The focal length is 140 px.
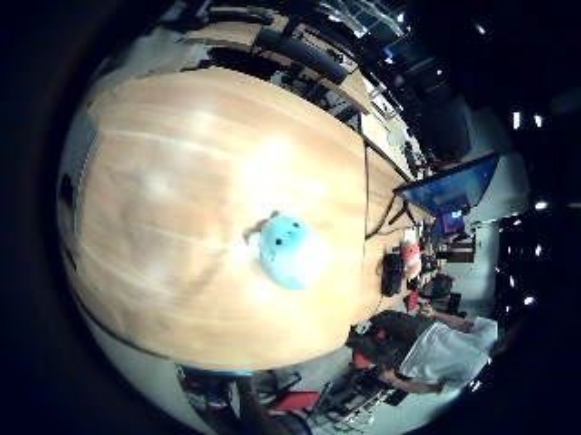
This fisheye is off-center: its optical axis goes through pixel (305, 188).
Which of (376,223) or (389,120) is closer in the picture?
(376,223)

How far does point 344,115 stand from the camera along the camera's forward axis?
2.701 feet

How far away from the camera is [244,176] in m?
0.243

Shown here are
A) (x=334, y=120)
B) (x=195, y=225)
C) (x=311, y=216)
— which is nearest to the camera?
(x=195, y=225)

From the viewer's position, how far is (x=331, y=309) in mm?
292

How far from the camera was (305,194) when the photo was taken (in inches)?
11.92

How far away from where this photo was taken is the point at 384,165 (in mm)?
595

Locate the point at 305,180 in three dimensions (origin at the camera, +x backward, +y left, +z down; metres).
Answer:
(-0.308, -0.008, -0.046)

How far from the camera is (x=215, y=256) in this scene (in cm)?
19.9

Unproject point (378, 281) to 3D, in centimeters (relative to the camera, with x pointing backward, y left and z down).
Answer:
(-46.7, -31.7, 33.9)

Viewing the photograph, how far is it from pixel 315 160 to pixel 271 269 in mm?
261

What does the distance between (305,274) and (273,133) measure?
0.286 m

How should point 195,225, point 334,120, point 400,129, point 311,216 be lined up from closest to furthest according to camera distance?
point 195,225
point 311,216
point 334,120
point 400,129

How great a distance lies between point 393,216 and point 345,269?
415 mm

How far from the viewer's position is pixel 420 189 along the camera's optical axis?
33.7cm

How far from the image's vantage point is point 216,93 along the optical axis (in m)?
0.227

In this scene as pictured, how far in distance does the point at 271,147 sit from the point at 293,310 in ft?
1.185

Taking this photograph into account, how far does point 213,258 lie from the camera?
0.197m

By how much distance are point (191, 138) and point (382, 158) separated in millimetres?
732

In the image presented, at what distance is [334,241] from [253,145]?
0.952 feet

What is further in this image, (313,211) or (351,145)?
(351,145)

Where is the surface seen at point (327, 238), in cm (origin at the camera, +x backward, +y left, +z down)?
(-31.5, -6.0, 9.1)

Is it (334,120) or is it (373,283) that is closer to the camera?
(334,120)
